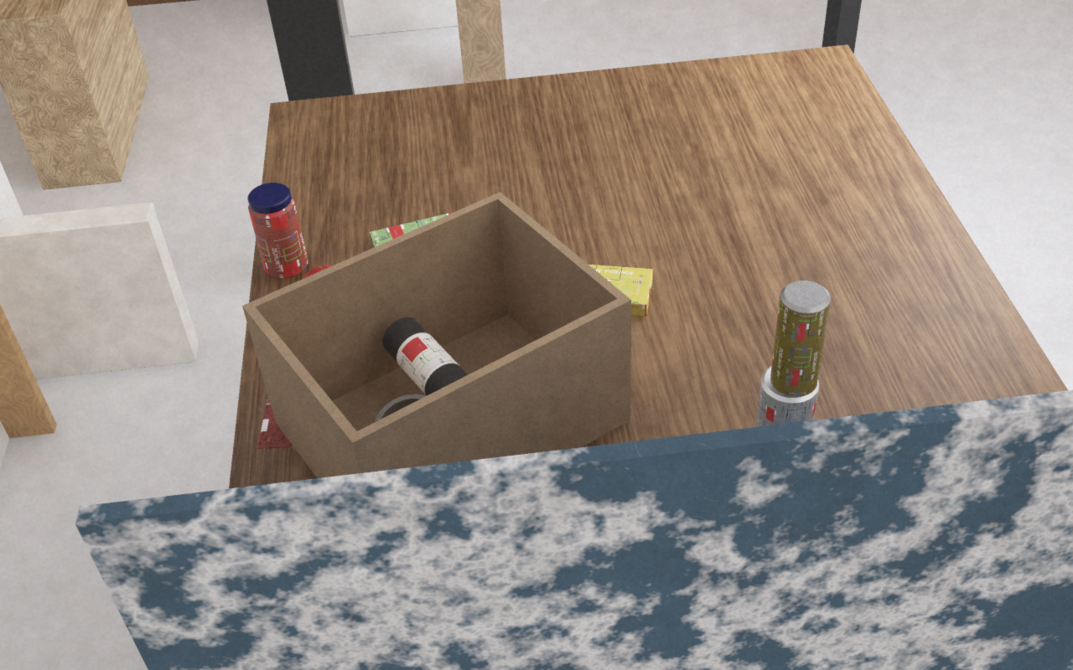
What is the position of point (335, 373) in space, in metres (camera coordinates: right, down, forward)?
(-0.284, 0.054, 1.655)

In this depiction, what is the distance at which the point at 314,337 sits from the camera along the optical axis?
1.596 meters

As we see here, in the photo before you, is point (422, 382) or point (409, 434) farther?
point (422, 382)

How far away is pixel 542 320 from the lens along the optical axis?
1.703 meters

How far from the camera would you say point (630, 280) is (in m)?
1.815

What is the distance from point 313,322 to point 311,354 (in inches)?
2.09

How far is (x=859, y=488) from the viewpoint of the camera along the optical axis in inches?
43.63

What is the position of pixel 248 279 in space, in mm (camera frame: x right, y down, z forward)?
(-826, -160, 3363)

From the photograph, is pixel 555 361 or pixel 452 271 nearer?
pixel 555 361

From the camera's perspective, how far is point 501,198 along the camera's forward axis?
1655 millimetres

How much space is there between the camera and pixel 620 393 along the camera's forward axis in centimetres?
158.0

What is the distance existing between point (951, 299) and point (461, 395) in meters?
0.830

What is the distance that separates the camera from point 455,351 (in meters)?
1.745

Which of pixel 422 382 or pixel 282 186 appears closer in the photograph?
pixel 422 382

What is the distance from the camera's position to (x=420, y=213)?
79.29 inches

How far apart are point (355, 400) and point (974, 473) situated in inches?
34.75

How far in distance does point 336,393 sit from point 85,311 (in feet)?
5.067
